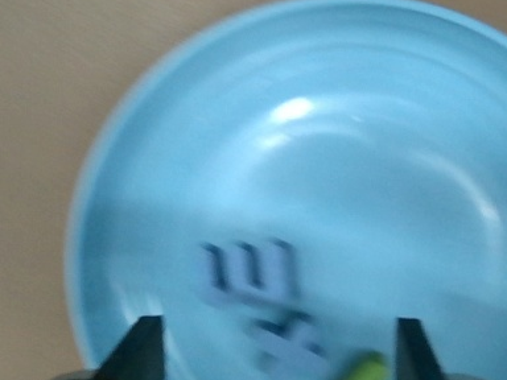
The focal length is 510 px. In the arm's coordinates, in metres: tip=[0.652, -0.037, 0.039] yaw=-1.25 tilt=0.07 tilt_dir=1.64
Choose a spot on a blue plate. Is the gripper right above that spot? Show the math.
Blue plate: pixel (442, 184)
Spot straight below the gripper: (290, 314)
Error right in the picture ≈ 0.058 m
Error up in the picture ≈ 0.051 m
Picture right, in the arm's axes = (cos(yaw), sin(yaw)) = (cos(-1.25), sin(-1.25)) = (0.315, -0.949)
Picture up, in the arm's axes = (-sin(yaw), cos(yaw)) = (0.949, 0.315)
Move = error right × picture right + error up × picture up = 0.058 × (0.315, -0.949) + 0.051 × (0.949, 0.315) = (0.067, -0.039) m
Goal = tip + move = (0.652, -0.037) + (0.067, -0.039) = (0.719, -0.076) m
Length of the move = √(0.067² + (-0.039)²) = 0.078 m
Lined up (within 0.02 m)? 0.078 ≥ 0.02, so no
